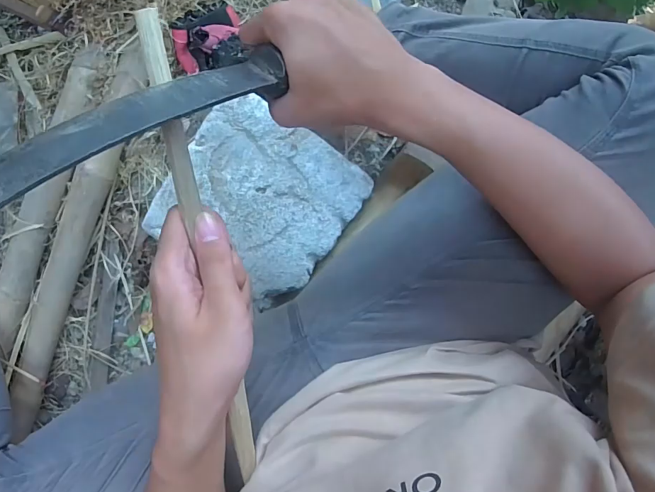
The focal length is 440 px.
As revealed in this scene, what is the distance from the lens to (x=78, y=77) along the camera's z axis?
437 millimetres

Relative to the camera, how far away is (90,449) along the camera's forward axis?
327 mm

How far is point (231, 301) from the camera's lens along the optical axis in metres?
0.24

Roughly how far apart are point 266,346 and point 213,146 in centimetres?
22.0

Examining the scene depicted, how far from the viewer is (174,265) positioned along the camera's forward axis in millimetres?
243

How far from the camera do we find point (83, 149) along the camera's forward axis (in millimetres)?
182

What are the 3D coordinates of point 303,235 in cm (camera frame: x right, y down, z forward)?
(-2.6, -1.1, 48.4)

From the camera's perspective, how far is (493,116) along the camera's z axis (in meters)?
0.25

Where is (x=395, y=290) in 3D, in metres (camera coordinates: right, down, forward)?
(0.056, 0.035, 0.355)

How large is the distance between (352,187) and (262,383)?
0.780 ft

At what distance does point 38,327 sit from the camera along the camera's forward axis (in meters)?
0.47

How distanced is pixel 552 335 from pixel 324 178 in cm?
38.0

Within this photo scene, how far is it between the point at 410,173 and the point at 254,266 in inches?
8.45

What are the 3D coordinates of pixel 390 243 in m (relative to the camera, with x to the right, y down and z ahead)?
(0.056, -0.003, 0.391)

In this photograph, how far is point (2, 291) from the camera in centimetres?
44.6

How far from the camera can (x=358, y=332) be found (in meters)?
0.35
